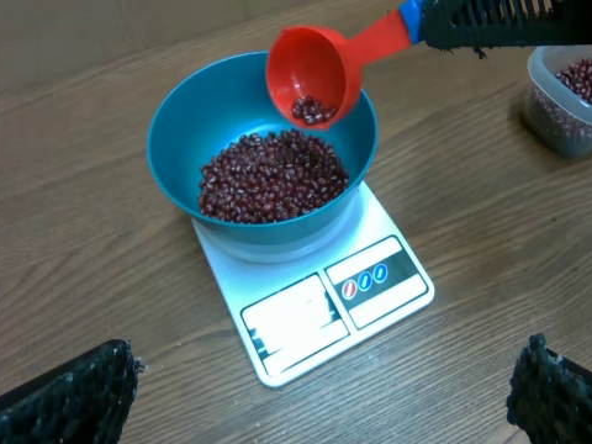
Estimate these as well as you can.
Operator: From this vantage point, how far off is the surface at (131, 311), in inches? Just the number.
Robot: 13.5
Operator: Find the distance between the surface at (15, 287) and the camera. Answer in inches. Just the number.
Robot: 14.4
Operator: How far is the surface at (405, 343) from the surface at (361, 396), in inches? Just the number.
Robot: 2.1
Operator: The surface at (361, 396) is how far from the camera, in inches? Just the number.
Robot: 11.5
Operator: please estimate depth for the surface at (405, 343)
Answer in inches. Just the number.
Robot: 12.1
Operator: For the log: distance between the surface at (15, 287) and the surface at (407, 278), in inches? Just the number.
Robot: 13.2
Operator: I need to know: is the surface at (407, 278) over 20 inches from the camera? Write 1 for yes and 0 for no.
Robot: 0
